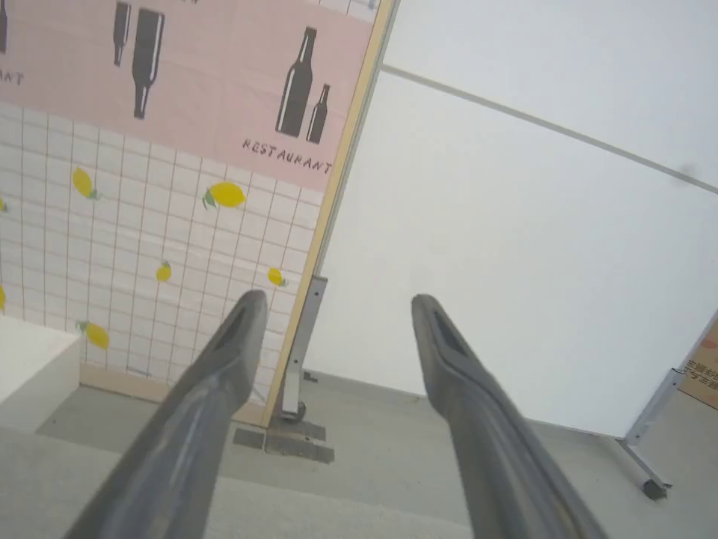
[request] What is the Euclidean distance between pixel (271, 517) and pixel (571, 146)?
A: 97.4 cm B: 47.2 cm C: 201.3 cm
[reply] A
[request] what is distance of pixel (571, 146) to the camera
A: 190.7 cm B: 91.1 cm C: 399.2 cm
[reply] B
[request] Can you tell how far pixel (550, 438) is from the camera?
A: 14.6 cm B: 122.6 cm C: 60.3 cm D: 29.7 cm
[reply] B
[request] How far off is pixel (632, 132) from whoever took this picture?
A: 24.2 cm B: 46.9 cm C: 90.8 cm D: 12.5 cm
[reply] C
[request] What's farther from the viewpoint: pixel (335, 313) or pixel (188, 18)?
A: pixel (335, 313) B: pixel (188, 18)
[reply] A
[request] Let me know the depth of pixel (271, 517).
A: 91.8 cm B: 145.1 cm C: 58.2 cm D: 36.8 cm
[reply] D
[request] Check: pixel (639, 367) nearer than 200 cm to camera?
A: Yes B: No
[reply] A
